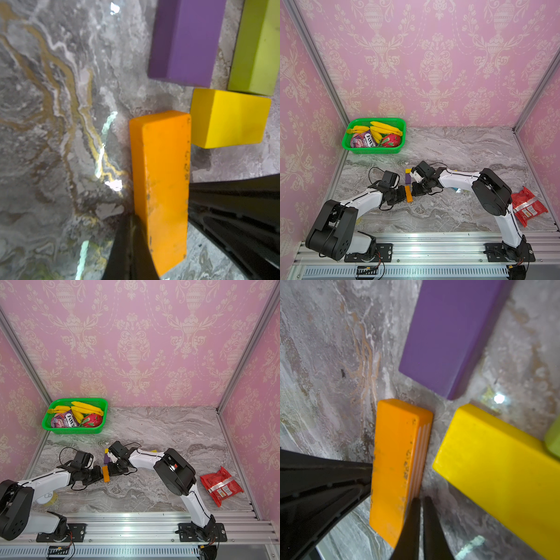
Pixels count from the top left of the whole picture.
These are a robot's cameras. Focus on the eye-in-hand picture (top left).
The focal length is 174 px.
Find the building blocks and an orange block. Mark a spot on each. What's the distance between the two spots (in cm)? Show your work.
Building blocks: pixel (230, 118), depth ≈ 9.9 cm
Orange block: pixel (161, 182), depth ≈ 8.4 cm
Difference across the image ≈ 5.2 cm
Depth difference = 9.9 - 8.4 = 1.5 cm
Straight-line distance = sqrt(difference across the image^2 + depth difference^2) = sqrt(5.2^2 + 1.5^2) = 5.4 cm
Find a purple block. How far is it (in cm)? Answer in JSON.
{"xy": [186, 26], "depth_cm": 7.1}
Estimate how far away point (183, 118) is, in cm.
8.3
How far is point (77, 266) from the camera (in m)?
0.088
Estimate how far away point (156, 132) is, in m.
0.076
